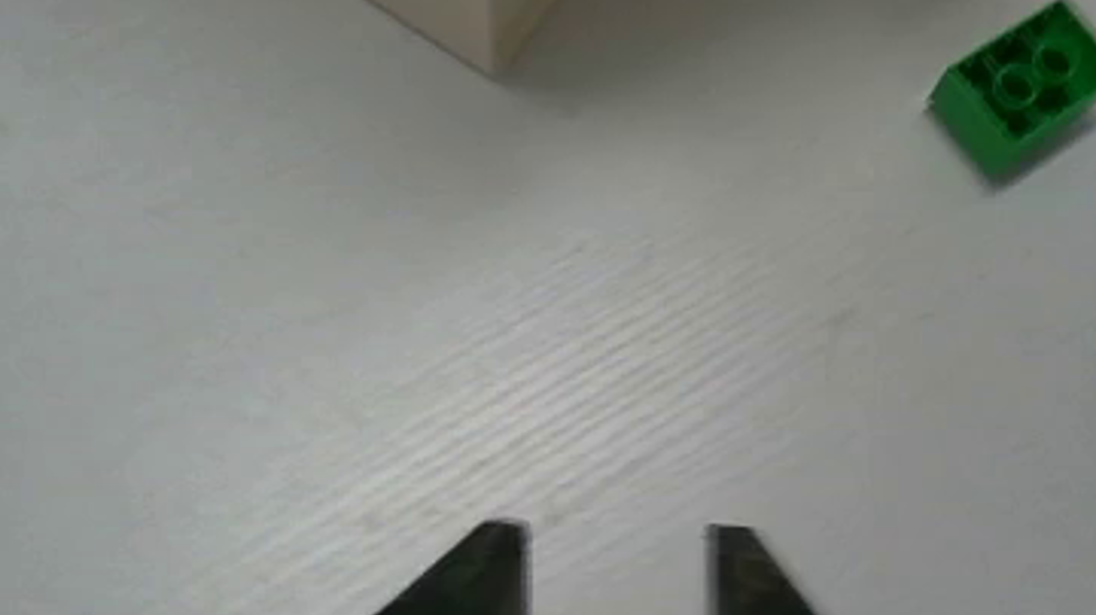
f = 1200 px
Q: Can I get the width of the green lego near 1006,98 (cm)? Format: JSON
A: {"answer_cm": 3.4}
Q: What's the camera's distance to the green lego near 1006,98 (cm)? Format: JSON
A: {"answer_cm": 35.6}
